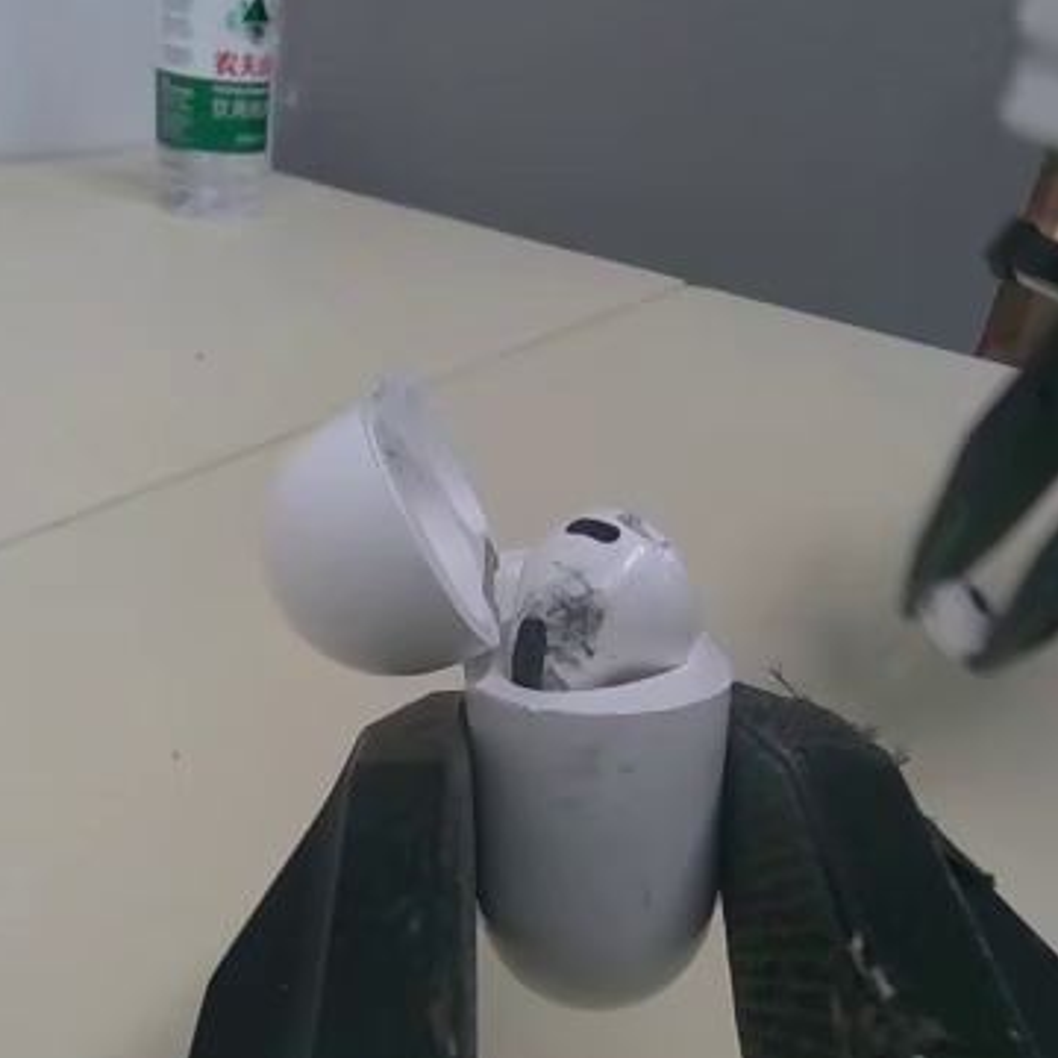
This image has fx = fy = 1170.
Input: Tap the lid on its side nearest the earbud at pixel <606, 615>. Does it scoot right or left as the camera sees it?
Output: Left.
Input: Were the lid and the earbud at pixel <606, 615> swapped, would the camera then see the earbud at pixel <606, 615> to the left or right of the lid?
Output: Left.
